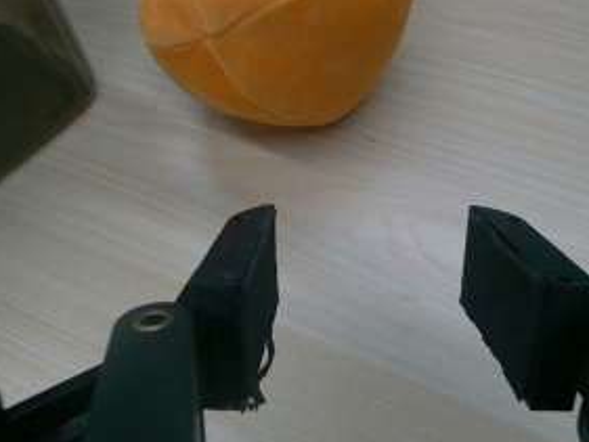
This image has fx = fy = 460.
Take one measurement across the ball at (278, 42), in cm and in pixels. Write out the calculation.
Physical size ~ 11.2 cm
Endpoints: (145, 42), (397, 42)
Size in pixels = 397 - 145 = 252 px
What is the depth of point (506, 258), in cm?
8.3
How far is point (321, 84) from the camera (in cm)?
20.1
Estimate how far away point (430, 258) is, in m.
0.213
